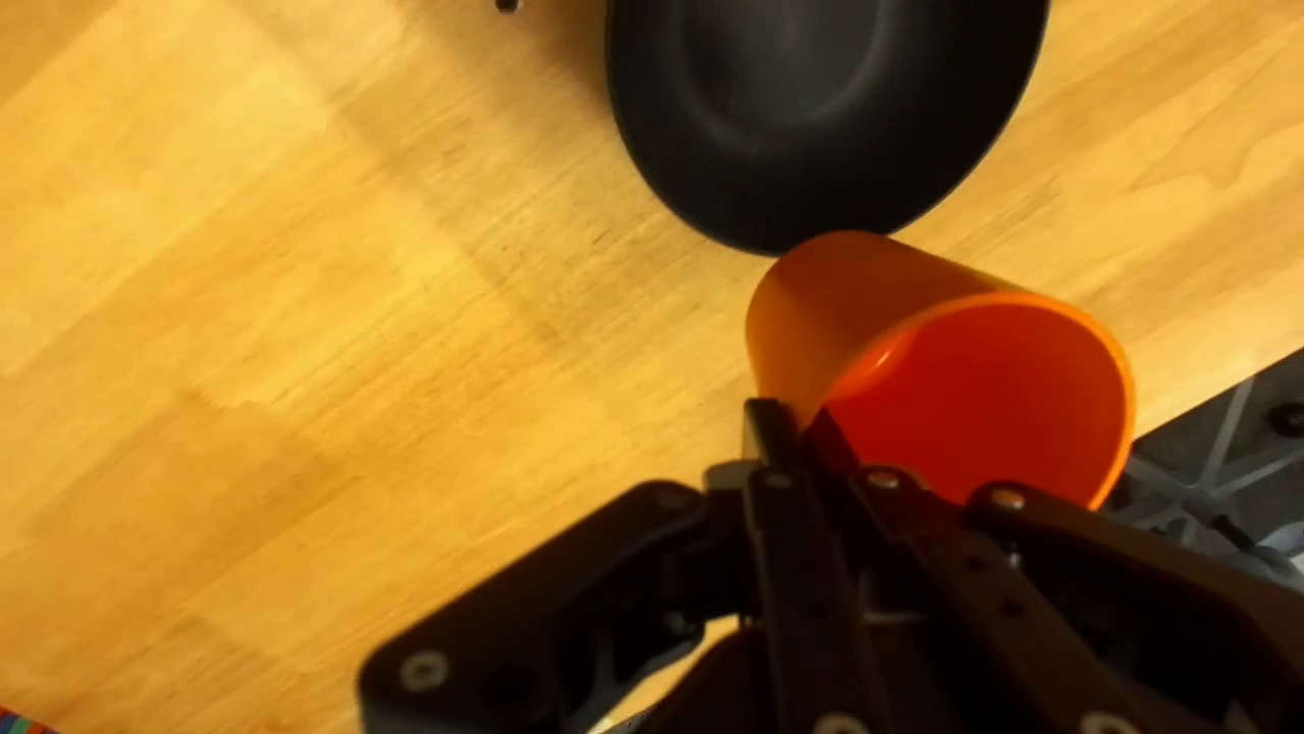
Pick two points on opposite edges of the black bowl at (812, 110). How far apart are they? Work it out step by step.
Actual size ≈ 15.7 cm
Opposite edges: (619, 126), (1002, 126)
Size in the image = 1002 − 619 = 383 px
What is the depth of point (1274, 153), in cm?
40.6
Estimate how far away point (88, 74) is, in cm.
30.5
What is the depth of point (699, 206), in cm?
31.7
